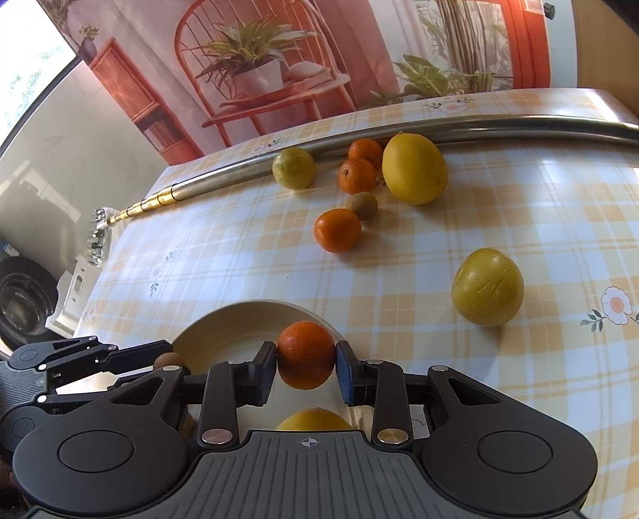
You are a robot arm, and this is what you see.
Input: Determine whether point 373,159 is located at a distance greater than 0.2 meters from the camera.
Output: yes
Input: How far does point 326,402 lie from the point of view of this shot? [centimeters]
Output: about 18.2 centimeters
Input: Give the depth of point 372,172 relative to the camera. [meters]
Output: about 0.260 meters
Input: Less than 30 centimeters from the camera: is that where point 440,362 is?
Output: yes
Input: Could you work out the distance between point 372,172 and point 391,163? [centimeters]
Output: about 4.2 centimeters
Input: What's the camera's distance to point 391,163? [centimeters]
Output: about 22.0 centimeters
